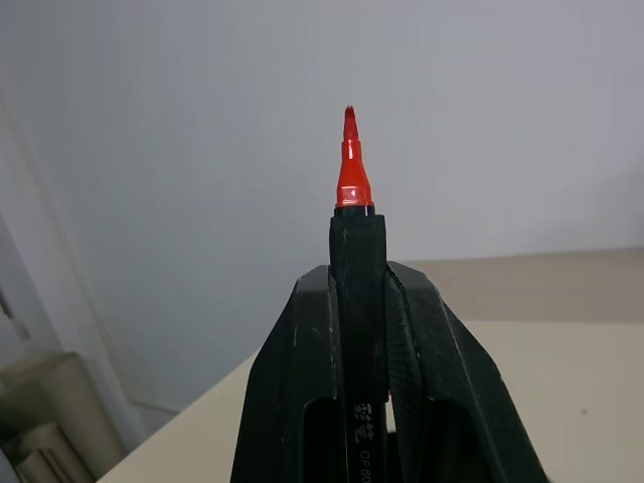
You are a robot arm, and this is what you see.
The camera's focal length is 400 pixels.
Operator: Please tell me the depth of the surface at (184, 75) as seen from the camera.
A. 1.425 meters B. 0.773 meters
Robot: B. 0.773 meters
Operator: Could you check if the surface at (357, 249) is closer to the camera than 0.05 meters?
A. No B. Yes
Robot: A. No
